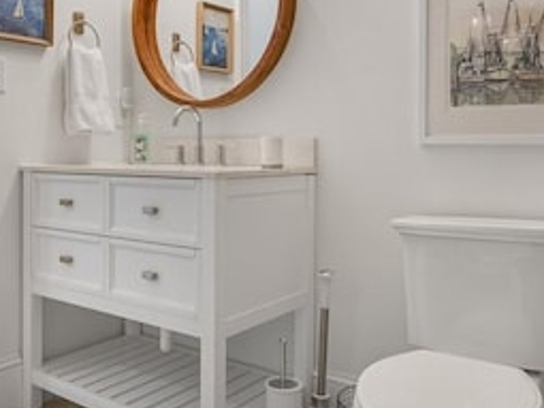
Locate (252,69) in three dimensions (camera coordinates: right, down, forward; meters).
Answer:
(-0.07, -0.47, 2.06)

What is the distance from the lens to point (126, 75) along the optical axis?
94.3 inches

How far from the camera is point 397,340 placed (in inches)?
74.8

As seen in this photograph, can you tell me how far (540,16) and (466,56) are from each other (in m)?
0.21

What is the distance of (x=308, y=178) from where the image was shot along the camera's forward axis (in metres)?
1.97

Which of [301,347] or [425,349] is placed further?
[301,347]

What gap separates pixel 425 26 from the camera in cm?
175

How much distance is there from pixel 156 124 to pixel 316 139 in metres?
0.73

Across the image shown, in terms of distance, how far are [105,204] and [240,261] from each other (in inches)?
18.3

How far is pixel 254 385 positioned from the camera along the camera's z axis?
2.05m

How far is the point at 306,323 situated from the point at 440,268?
1.91 ft

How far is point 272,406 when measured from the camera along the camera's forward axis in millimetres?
1795

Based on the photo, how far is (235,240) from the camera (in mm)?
1652

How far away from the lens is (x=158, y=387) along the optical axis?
1.97 metres

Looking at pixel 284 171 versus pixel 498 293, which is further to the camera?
pixel 284 171

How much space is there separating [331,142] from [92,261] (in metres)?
0.85

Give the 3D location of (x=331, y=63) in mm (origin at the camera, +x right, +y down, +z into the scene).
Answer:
(186, -461, 1932)

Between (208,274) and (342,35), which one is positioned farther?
(342,35)

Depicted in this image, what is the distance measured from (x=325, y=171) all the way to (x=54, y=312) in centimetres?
112

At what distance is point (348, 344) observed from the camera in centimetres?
200

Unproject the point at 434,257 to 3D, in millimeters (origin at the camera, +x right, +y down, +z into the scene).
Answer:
(399, 127, 1578)
